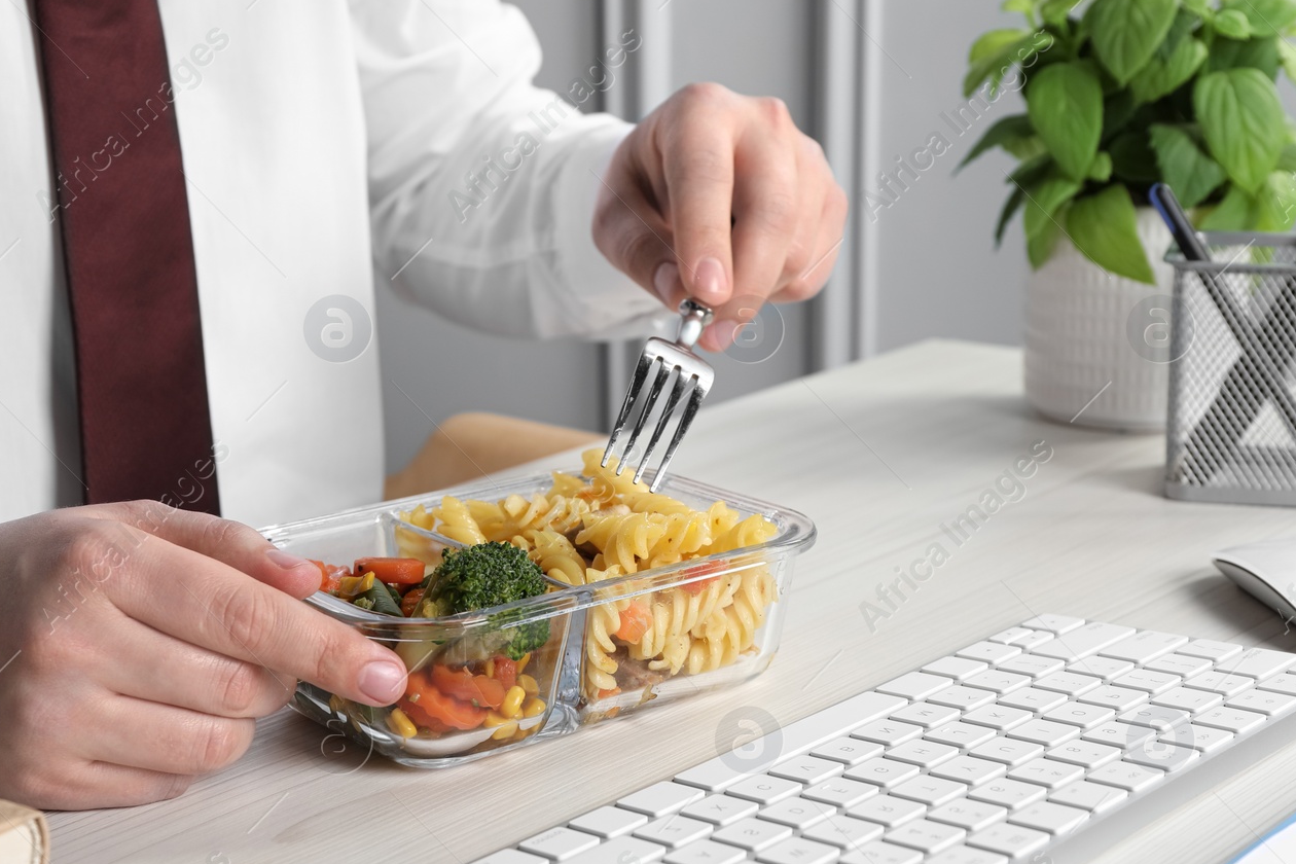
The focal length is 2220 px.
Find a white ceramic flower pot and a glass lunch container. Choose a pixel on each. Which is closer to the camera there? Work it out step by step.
White ceramic flower pot: pixel (1100, 337), depth ≈ 115.5 cm
Glass lunch container: pixel (576, 617), depth ≈ 74.5 cm
Depths: 74.5 < 115.5
Answer: glass lunch container
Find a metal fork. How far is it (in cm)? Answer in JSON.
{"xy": [663, 376], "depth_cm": 86.9}
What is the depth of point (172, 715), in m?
0.71
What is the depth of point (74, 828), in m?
0.72
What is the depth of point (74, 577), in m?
0.70
